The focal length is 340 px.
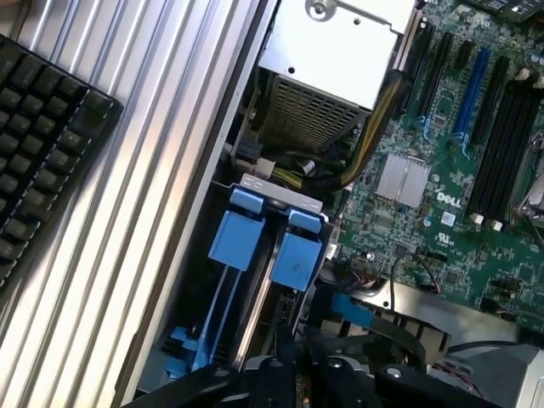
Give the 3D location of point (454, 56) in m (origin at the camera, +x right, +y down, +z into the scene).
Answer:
(0.180, -0.149, 0.325)

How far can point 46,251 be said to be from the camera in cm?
31.0

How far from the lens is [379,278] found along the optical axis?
1.017 feet

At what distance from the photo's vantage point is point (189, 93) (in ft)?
1.071

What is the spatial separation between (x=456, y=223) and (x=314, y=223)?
0.726 feet

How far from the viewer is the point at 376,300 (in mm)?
325

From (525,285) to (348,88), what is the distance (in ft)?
0.987

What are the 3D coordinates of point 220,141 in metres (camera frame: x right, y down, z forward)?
(-0.024, -0.031, 0.157)

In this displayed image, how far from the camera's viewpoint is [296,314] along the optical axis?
179 millimetres

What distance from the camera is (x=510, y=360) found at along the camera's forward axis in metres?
0.258

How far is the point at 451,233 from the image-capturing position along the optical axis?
32.2 centimetres

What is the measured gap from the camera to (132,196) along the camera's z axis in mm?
321

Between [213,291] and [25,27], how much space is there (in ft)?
1.025

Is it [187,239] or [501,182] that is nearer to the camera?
[187,239]

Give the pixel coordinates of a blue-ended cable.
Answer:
[351, 308]

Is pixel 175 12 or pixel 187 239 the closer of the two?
pixel 187 239

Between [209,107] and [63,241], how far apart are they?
189mm

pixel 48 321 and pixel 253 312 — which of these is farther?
pixel 48 321
